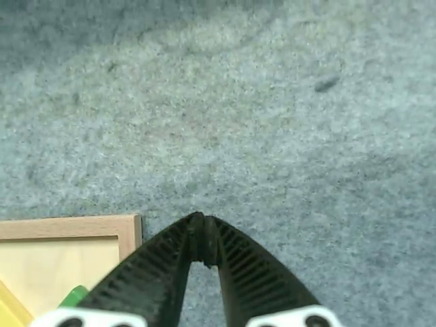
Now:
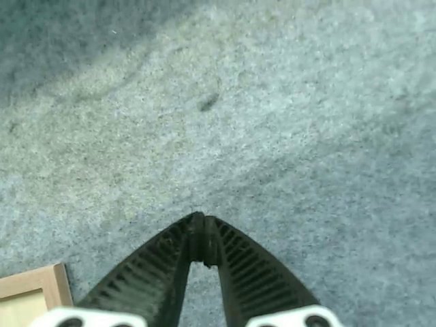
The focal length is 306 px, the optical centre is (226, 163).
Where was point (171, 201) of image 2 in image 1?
[265, 177]
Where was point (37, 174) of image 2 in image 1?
[129, 120]
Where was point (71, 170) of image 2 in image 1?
[166, 123]
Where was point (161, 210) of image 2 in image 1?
[253, 184]
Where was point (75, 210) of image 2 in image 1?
[162, 165]
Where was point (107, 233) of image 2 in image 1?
[192, 195]
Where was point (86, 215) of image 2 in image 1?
[174, 173]
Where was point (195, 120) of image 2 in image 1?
[308, 99]
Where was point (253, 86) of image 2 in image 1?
[378, 78]
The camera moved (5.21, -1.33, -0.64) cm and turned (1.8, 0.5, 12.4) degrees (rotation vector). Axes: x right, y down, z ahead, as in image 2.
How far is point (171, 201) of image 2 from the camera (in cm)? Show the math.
Same point in image 1: (265, 177)
Lens distortion: small
Without the rotation = (265, 177) rotated by (-1.8, -0.5, -12.4) degrees = (265, 178)
Shift in x = 265 - 171 = 94 px
Pixels from centre = 265 - 226 = 39 px
Depth = (focal length × move right - pixels from centre × move ahead) / shift = (306 × 5.21 - 39 × (-0.64)) / 94 = (1594.26 - (-24.96)) / 94 = 1619.22 / 94 = 17.2 cm
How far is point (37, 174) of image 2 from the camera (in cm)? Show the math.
Same point in image 1: (129, 120)
Lens distortion: small
Without the rotation = (129, 120) rotated by (-1.8, -0.5, -12.4) degrees = (120, 152)
Shift in x = 120 - 37 = 83 px
Pixels from centre = 120 - 226 = -106 px
Depth = (focal length × move right - pixels from centre × move ahead) / shift = (306 × 5.21 - (-106) × (-0.64)) / 83 = (1594.26 - 67.84) / 83 = 1526.42 / 83 = 18.4 cm
